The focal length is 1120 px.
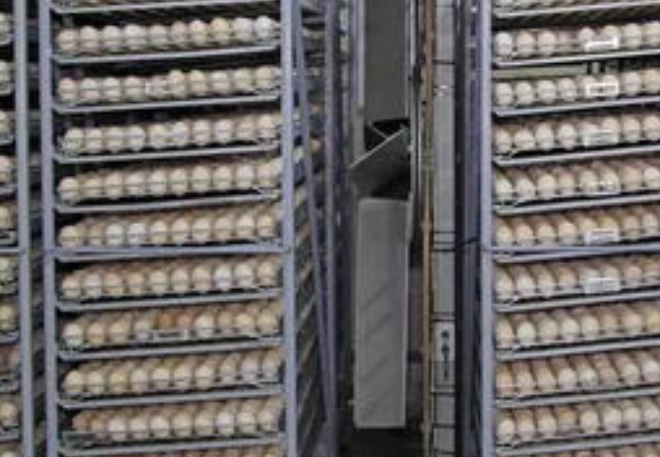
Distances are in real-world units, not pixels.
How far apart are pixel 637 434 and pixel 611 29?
1.17 m

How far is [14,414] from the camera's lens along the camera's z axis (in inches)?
133

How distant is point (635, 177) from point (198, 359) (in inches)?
54.2

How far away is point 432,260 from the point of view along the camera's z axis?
346cm

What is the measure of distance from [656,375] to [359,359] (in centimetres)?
148

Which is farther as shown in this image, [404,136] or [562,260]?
[404,136]

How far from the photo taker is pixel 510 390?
3.18 m

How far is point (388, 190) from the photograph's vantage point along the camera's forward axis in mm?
4242

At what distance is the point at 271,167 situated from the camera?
323cm

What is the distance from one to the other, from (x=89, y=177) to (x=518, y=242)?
122 centimetres

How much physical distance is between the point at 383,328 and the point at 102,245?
4.54ft

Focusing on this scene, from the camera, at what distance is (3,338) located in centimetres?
334

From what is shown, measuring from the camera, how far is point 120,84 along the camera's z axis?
3.25m

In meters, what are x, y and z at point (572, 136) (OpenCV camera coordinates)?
(0.68, -0.26, 3.08)

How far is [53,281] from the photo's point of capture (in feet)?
10.8

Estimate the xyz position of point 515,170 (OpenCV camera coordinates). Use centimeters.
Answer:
(54, -17, 322)

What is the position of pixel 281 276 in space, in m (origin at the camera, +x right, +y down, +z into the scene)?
(-0.13, 0.14, 3.27)

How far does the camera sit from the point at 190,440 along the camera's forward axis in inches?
133

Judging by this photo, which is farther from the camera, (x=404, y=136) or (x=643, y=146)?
(x=404, y=136)

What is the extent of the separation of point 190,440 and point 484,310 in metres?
0.94
